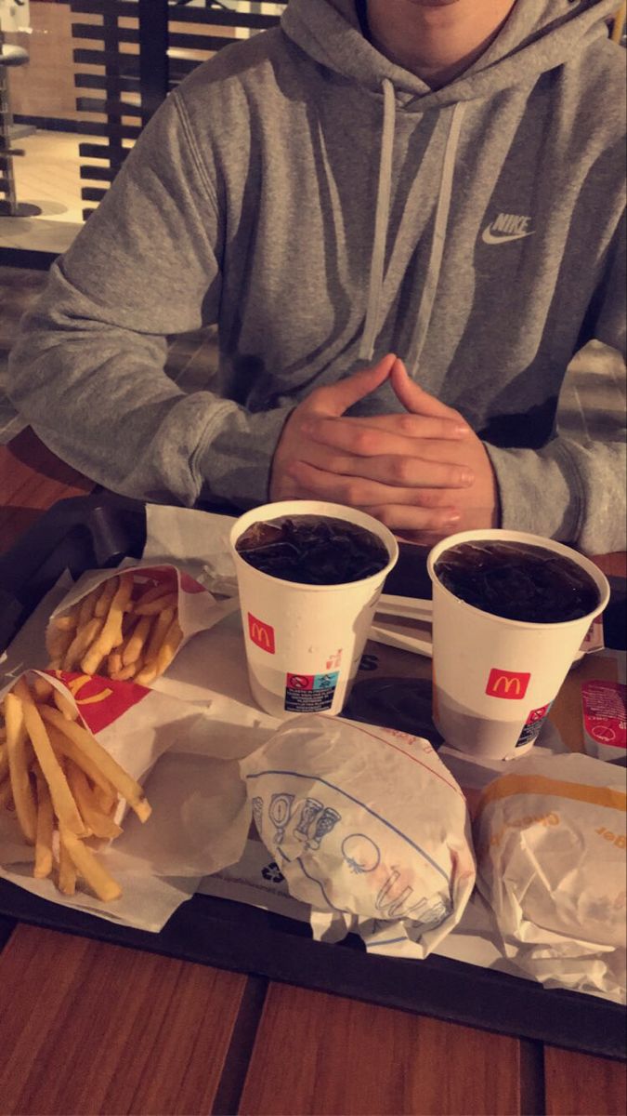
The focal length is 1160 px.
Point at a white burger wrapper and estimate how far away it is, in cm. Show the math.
Location: (365, 831)
Edges: (280, 729), (448, 932)
Apparent size = sqrt((448 - 280)**2 + (932 - 729)**2) = 264 px
Actual size ~ 11.7 cm
Depth = focal length * actual size / apparent size = 1160 * 11.7 / 264 = 51.4 cm
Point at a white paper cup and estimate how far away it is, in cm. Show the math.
Location: (499, 659)
Edges: (478, 755), (526, 535)
Apparent size = sqrt((526 - 478)**2 + (755 - 535)**2) = 225 px
Actual size ~ 11.6 cm
Depth = focal length * actual size / apparent size = 1160 * 11.6 / 225 = 59.8 cm
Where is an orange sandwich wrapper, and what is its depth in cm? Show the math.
Location: (559, 870)
Edges: (539, 755), (575, 989)
Apparent size = sqrt((575 - 539)**2 + (989 - 755)**2) = 237 px
Actual size ~ 10.3 cm
Depth = focal length * actual size / apparent size = 1160 * 10.3 / 237 = 50.4 cm
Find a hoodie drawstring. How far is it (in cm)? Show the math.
Location: (384, 225)
Edges: (388, 78), (411, 373)
Apparent size = sqrt((411 - 388)**2 + (373 - 78)**2) = 296 px
Actual size ~ 22.9 cm
Depth = focal length * actual size / apparent size = 1160 * 22.9 / 296 = 89.7 cm
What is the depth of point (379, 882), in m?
0.50
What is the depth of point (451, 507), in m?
0.76
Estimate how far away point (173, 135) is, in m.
0.87
